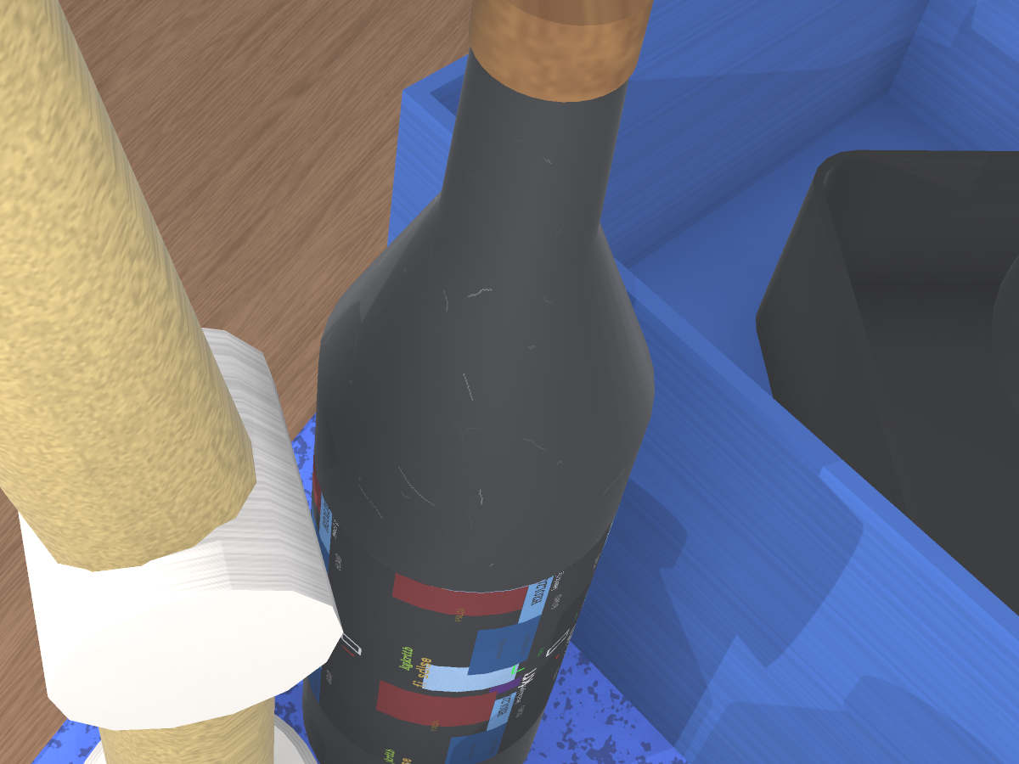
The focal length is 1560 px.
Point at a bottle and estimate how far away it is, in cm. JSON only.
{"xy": [481, 408], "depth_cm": 31.5}
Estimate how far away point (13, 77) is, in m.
0.18
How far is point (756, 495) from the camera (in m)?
0.39
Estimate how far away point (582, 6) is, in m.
0.25
